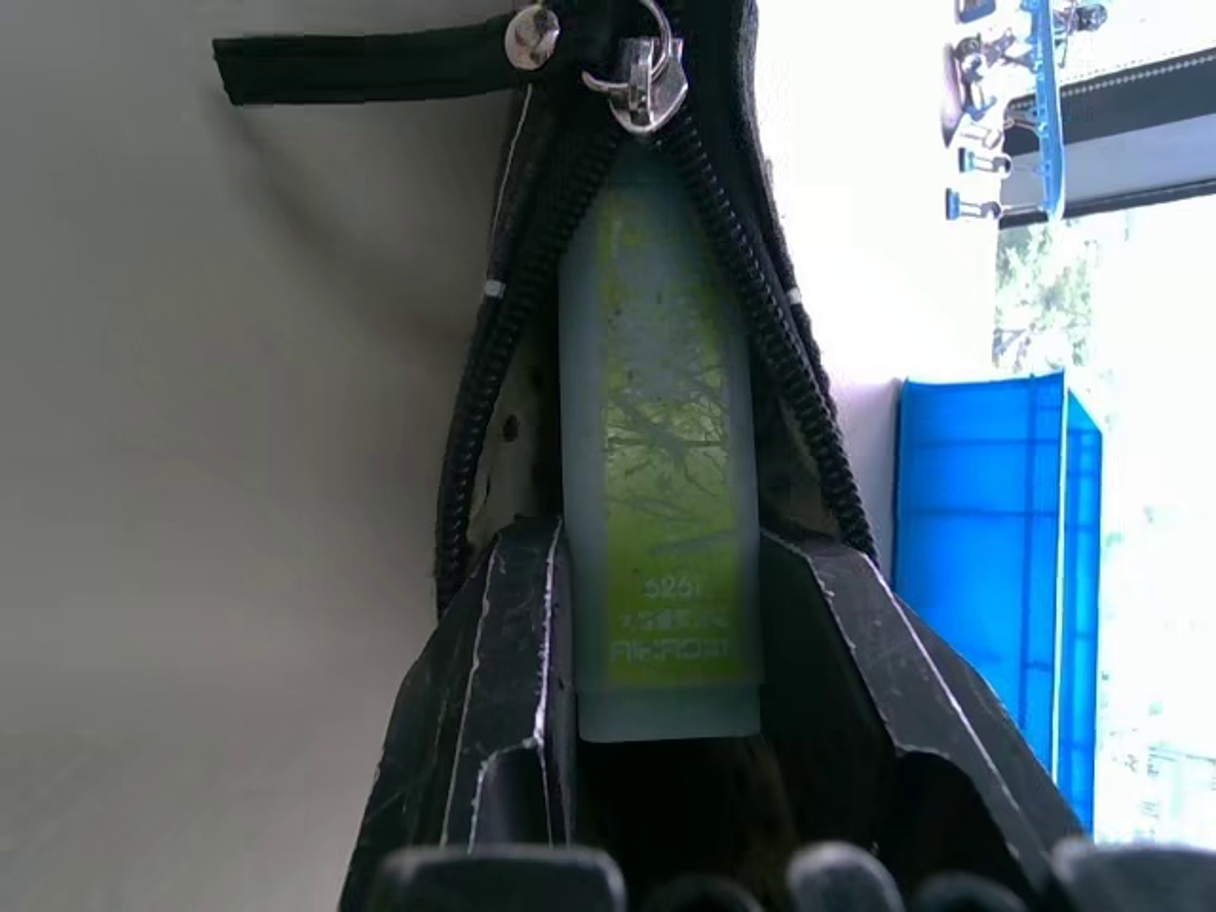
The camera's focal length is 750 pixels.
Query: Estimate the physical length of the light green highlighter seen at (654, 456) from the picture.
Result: About 0.067 meters, I think.
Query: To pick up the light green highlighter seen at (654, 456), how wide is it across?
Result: My estimate is 0.023 meters.
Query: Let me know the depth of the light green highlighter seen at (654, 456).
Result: The depth is 0.089 meters.
